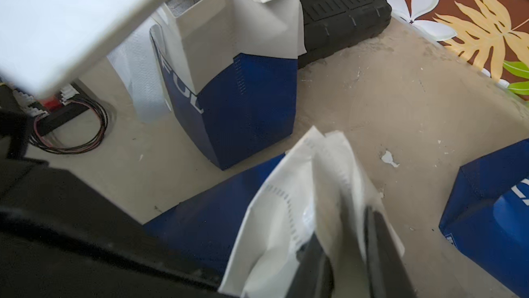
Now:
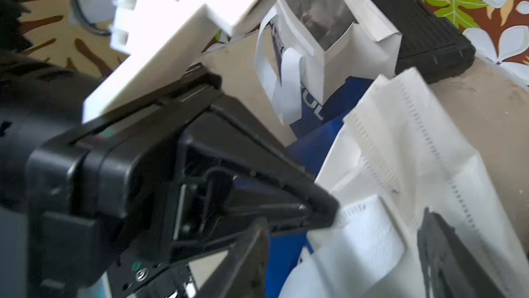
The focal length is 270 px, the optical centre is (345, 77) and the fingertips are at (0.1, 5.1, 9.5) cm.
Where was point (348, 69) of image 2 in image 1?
[235, 44]
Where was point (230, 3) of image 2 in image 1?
out of view
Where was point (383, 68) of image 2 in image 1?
[284, 41]
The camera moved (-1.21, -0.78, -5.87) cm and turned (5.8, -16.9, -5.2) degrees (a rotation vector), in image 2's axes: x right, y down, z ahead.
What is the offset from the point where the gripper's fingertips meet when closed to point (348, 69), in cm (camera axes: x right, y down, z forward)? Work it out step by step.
Match in image 1: (235, 44)
Lens distortion: small, but non-square pixels can throw off triangulation
Estimated depth ~ 34.0 cm
Right of the camera = (x - centre x) * depth / focal length = (348 - 345) * 34.0 / 270 = 0.4 cm
Down from the camera = (y - centre y) * depth / focal length = (69 - 77) * 34.0 / 270 = -1.0 cm
Offset = (right, down, depth) - fingertips = (0.4, -1.0, 34.0) - (0.1, 5.1, 9.5) = (0.3, -6.1, 24.5) cm
Would closing now pinch that exact spot? no
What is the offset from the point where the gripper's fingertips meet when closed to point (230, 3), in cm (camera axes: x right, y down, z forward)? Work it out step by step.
Match in image 1: out of view, so can't triangulate
Estimated depth ~ 10.2 cm
Right of the camera ~ -4.4 cm
Down from the camera ~ -2.6 cm
Offset = (right, down, depth) - fingertips = (-4.4, -2.6, 10.2) - (0.1, 5.1, 9.5) = (-4.5, -7.7, 0.7) cm
Would closing now pinch that exact spot? no
